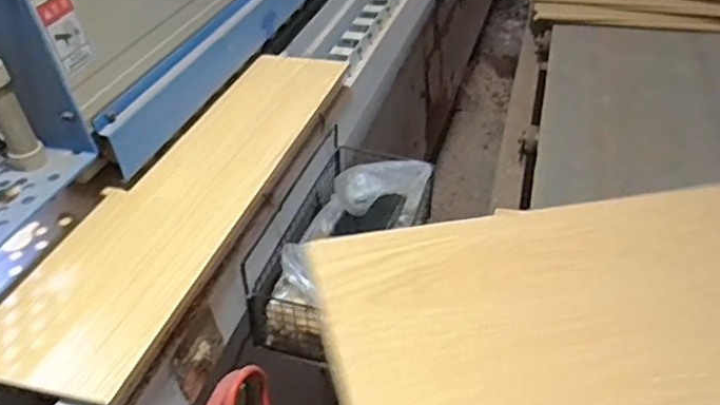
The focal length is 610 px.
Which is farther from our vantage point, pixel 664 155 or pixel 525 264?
pixel 664 155

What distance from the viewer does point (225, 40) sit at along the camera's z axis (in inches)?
28.99

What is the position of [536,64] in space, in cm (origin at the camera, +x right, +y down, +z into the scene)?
(41.3, -32.2, 138.6)

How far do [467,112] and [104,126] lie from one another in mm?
1871

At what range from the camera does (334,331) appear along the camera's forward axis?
0.451 meters

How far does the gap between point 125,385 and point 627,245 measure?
447mm

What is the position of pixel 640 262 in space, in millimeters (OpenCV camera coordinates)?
(269, 58, 563)

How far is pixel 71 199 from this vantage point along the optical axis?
61.0 centimetres

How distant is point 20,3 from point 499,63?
2434mm

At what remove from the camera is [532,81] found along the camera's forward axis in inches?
52.24

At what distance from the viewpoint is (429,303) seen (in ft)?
1.592

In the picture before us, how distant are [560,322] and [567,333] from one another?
1.2 centimetres

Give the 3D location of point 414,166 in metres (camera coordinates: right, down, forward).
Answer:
(0.067, -0.043, 0.728)

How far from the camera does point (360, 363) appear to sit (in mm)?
434

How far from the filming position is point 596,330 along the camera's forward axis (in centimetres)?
49.2

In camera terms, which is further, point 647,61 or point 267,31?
point 647,61

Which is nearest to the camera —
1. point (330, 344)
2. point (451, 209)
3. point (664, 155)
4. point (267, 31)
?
point (330, 344)

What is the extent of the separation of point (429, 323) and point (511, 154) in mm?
709

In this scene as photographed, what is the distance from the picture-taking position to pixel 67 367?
47.4 centimetres

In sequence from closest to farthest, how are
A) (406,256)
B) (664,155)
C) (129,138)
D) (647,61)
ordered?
1. (406,256)
2. (129,138)
3. (664,155)
4. (647,61)

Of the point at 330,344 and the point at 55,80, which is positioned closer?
the point at 330,344

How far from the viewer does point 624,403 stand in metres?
0.445

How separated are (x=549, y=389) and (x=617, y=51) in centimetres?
106.3
